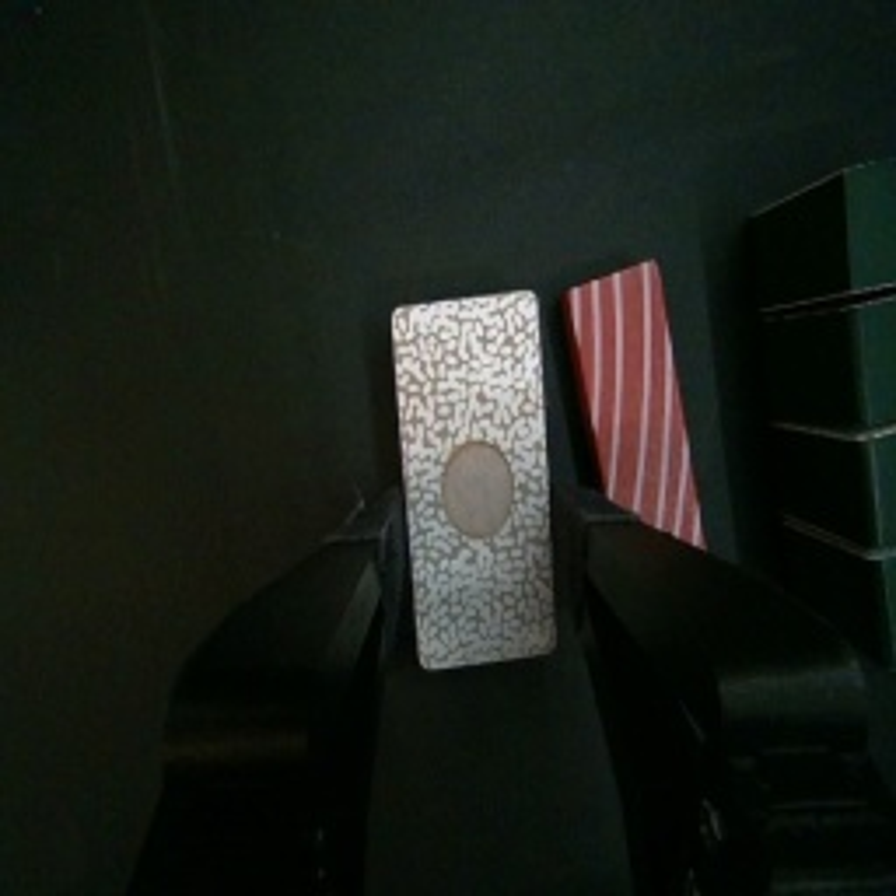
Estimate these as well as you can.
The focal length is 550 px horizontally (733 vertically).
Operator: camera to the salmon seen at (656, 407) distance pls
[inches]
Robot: Around 5.8 inches.
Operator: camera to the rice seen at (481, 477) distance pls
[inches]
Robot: Around 5.3 inches.
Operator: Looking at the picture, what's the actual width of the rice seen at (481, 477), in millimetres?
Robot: Around 35 millimetres.
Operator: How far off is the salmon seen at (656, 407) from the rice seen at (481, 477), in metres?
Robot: Around 0.050 metres.
